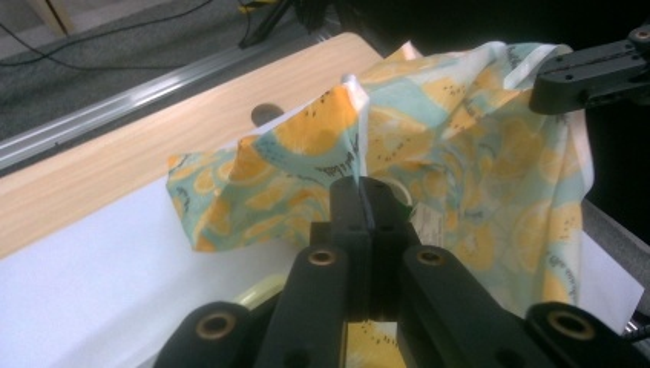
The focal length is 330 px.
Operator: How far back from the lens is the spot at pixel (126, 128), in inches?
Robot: Approximately 16.9 in
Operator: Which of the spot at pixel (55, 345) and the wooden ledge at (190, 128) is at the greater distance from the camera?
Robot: The wooden ledge at (190, 128)
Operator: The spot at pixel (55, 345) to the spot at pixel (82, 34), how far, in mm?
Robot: Approximately 1399 mm
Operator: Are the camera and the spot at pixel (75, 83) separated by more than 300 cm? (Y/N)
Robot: N
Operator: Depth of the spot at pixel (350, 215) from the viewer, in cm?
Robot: Approximately 8.8 cm
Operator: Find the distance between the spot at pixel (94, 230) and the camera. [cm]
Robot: Approximately 34.5 cm
